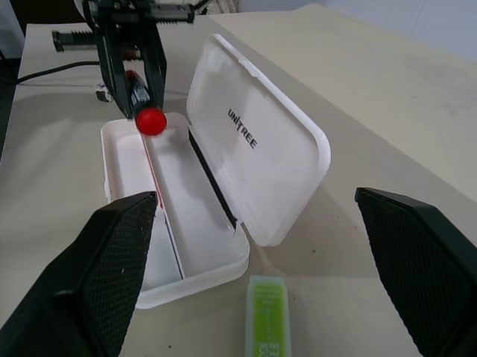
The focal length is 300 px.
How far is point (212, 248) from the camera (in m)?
0.22
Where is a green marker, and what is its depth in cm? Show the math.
Pixel: (267, 323)
Edge pixels: (247, 316), (288, 316)
Size in pixels = 288 - 247 = 41 px
True size ≈ 2.5 cm
Distance = focal length × true size / size in pixels = 300 × 2.5 / 41 = 18.3 cm
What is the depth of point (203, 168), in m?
0.28
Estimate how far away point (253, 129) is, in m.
0.21
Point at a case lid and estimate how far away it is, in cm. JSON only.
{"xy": [267, 154], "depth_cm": 19.3}
